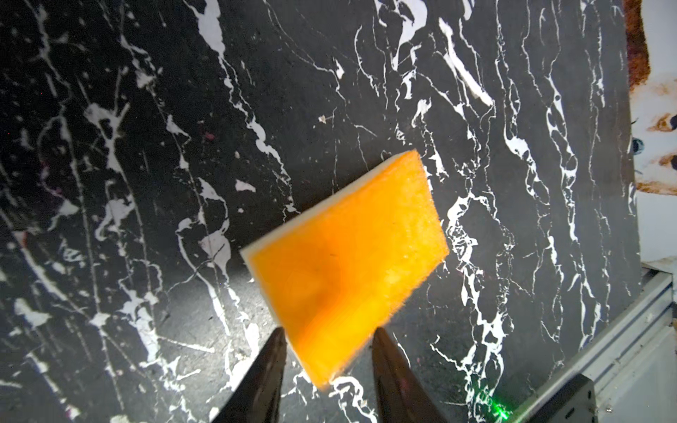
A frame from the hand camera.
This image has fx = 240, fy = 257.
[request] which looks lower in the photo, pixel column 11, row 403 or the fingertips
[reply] pixel column 11, row 403
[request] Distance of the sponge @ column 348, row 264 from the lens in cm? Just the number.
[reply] 12.3
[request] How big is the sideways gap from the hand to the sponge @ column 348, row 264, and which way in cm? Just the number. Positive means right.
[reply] 0.9
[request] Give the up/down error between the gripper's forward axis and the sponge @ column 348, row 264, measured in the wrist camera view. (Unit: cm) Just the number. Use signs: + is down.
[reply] -0.7
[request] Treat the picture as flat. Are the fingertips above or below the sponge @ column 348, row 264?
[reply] below
